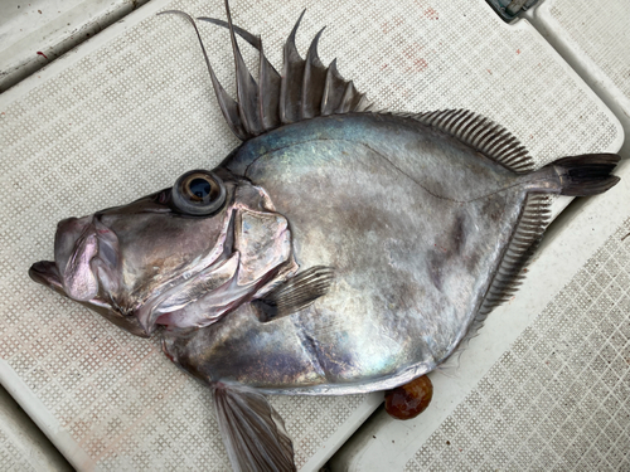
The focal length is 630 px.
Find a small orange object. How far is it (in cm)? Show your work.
Position in the image: (410, 398)
Edge pixels: (387, 412), (432, 384)
Span in pixels = sqrt((432 - 387)^2 + (412 - 384)^2) = 53 px
True span: about 4.0 cm
Distance from the camera = focal length * true span / span in pixels = 630 * 4.0 / 53 = 47.5 cm
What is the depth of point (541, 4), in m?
0.60
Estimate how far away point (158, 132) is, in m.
0.50
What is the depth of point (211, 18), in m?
0.51
